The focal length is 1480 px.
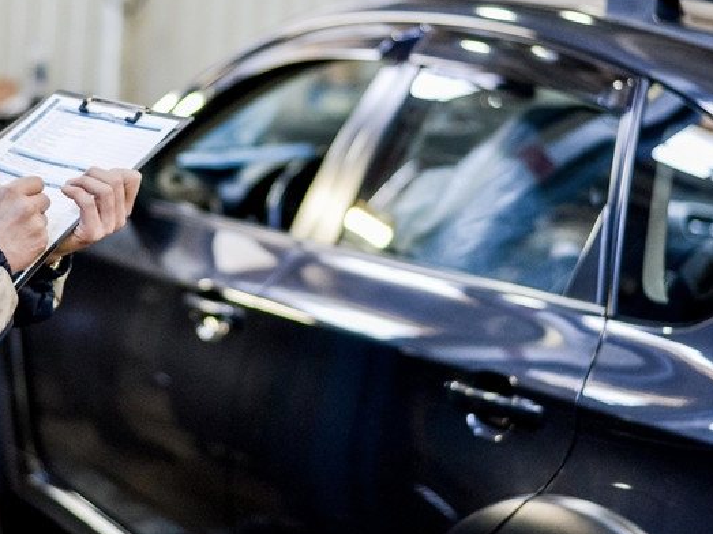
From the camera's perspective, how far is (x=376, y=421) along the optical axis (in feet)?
8.41

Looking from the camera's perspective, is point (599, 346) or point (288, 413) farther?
point (288, 413)

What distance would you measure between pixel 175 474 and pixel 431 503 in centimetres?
84

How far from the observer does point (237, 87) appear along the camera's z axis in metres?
3.30

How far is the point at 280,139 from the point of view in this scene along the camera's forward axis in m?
5.61

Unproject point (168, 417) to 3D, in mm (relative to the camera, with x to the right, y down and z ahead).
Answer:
(-397, 318, 3122)

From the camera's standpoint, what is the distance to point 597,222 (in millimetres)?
2455

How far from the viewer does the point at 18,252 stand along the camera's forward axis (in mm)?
1706

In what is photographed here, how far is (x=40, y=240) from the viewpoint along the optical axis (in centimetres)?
173

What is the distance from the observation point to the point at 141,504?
3261mm

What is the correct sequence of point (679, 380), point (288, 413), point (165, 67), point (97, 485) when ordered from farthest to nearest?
1. point (165, 67)
2. point (97, 485)
3. point (288, 413)
4. point (679, 380)

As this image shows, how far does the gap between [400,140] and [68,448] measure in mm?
1168

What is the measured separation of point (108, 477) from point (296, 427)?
807 millimetres

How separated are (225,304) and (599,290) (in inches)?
34.3

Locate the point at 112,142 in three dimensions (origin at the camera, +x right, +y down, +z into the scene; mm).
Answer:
(-324, -166, 1949)

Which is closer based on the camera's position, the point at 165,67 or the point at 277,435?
the point at 277,435

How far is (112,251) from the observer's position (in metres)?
3.37

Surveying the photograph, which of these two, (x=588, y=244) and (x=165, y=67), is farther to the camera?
(x=165, y=67)

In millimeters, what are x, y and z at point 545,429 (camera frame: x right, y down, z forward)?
(286, 246, 2288)

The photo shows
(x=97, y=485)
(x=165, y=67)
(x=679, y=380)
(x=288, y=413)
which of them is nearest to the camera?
(x=679, y=380)

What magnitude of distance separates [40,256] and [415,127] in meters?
1.33

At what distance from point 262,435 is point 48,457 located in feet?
3.16

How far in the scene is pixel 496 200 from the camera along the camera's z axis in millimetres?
2910
